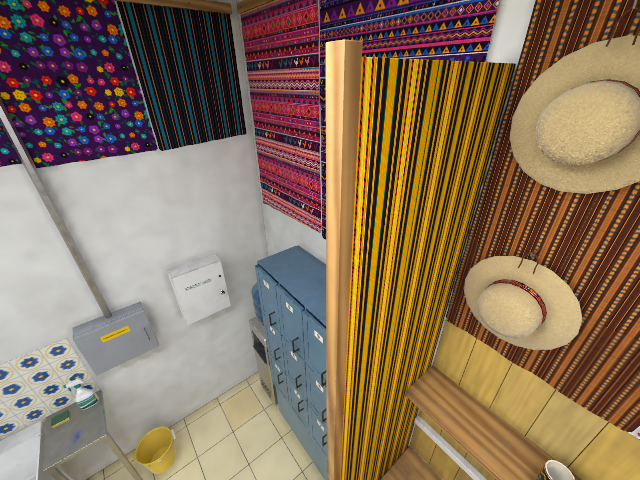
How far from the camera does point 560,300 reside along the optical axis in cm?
82.6

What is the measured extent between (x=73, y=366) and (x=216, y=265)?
1147 mm

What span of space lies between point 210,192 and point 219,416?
7.247ft

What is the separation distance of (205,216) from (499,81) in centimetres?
192.8

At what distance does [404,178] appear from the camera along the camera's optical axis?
2.118 feet

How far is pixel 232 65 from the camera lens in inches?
71.92

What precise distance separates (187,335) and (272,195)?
1423 mm

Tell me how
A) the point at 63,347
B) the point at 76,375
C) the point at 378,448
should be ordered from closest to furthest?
the point at 378,448
the point at 63,347
the point at 76,375

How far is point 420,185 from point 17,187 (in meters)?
1.948

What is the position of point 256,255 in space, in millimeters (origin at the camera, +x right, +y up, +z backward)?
(-576, -141, -2549)

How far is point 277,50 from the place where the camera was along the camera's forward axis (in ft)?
5.052

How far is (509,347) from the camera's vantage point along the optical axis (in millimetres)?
1028

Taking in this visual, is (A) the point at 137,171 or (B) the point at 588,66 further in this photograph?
(A) the point at 137,171

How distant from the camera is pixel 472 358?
1.186 metres

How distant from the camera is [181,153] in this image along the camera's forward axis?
184.9 centimetres

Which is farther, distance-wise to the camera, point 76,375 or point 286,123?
point 76,375

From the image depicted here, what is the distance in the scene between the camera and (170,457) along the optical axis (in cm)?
236.8

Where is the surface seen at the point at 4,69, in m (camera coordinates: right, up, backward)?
(-1.418, 0.766, -1.264)

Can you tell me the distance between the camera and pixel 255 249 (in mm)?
2517

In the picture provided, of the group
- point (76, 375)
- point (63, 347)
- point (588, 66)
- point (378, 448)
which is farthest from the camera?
point (76, 375)

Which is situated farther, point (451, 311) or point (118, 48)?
point (118, 48)

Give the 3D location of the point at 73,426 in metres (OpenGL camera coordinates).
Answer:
(-1.661, -1.257, -1.895)

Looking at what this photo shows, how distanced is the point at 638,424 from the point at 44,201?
8.408 ft
